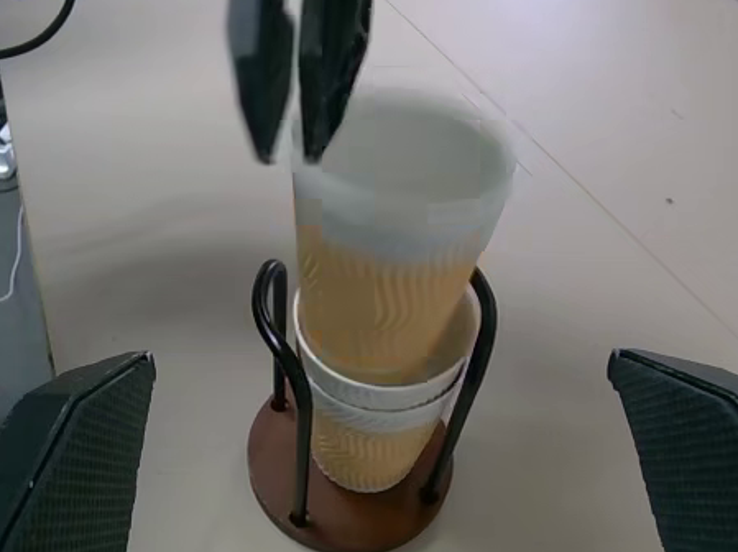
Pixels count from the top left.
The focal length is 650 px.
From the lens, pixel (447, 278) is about 20.2 centimetres away.
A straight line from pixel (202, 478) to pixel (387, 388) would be 12.9 centimetres long.
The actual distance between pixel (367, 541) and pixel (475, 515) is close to 5.7 centimetres.
